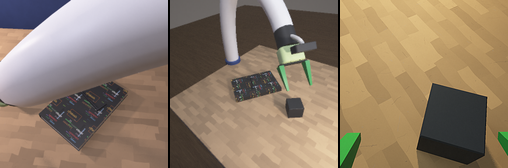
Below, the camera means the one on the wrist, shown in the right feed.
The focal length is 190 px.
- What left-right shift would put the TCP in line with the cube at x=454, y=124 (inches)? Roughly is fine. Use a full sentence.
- To line the gripper up with the cube at x=454, y=124, it needs to move 1 in to the right.
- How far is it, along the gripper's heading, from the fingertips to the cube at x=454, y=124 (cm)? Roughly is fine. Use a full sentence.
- The remaining forward travel before the fingers are even with the cube at x=454, y=124 is 4 cm.
